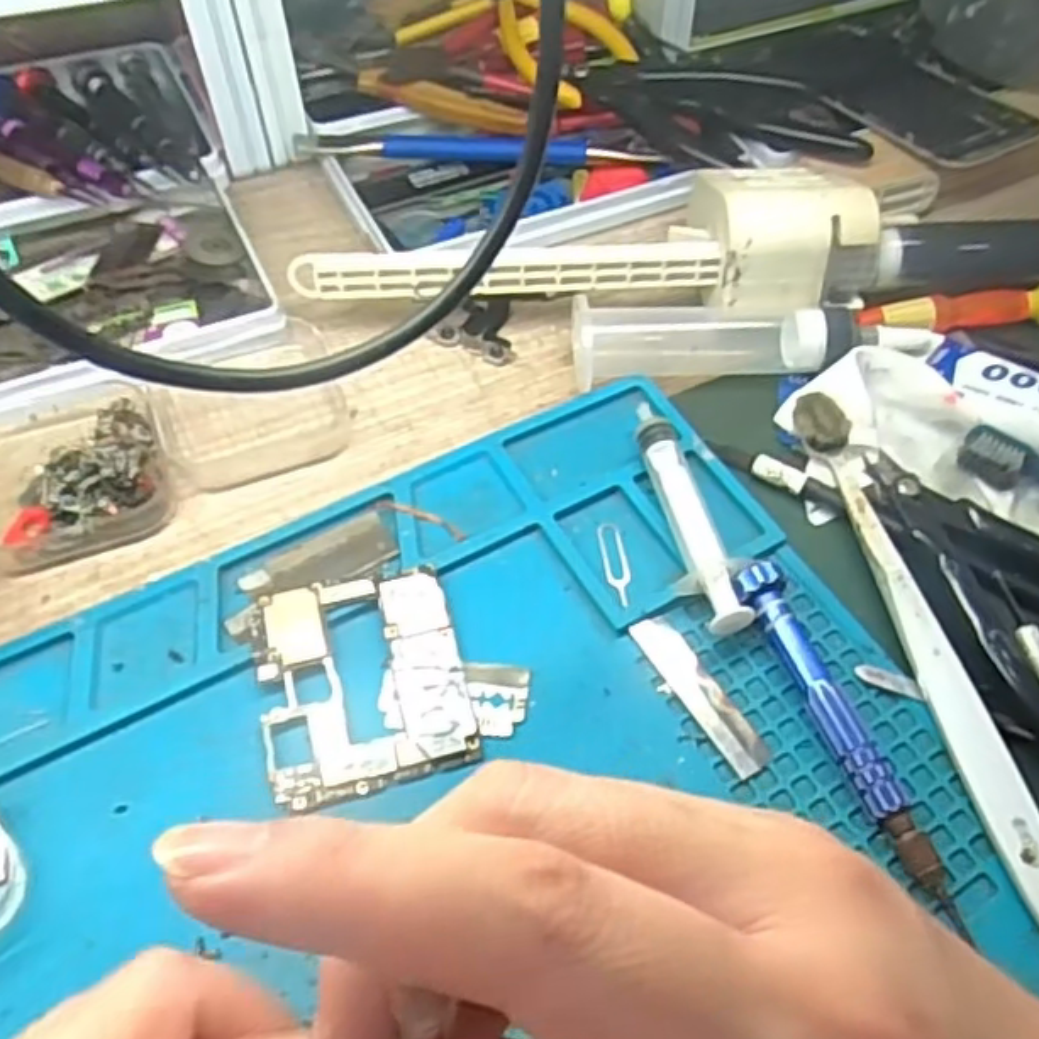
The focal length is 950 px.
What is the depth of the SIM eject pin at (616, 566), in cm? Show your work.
Edge pixels: (605, 523), (625, 609)
Actual span ≈ 2.9 cm
Span in the image = √((625 − 605)² + (609 − 523)²) = 88 px
Distance = focal length × actual span ÷ span in the image = 950 × 2.9 ÷ 88 = 31.3 cm
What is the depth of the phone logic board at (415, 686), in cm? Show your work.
Edge pixels: (314, 585), (366, 796)
Actual span ≈ 6.4 cm
Span in the image = √((366 − 314)² + (796 − 585)²) = 217 px
Distance = focal length × actual span ÷ span in the image = 950 × 6.4 ÷ 217 = 28.0 cm
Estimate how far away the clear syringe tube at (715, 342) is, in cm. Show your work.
Edge pixels: (571, 342), (858, 342)
Actual span ≈ 10.9 cm
Span in the image = 858 − 571 = 287 px
Distance = focal length × actual span ÷ span in the image = 950 × 10.9 ÷ 287 = 36.1 cm
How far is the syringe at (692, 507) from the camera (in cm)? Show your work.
Edge pixels: (644, 402), (718, 636)
Actual span ≈ 8.2 cm
Span in the image = √((718 − 644)² + (636 − 402)²) = 245 px
Distance = focal length × actual span ÷ span in the image = 950 × 8.2 ÷ 245 = 31.8 cm
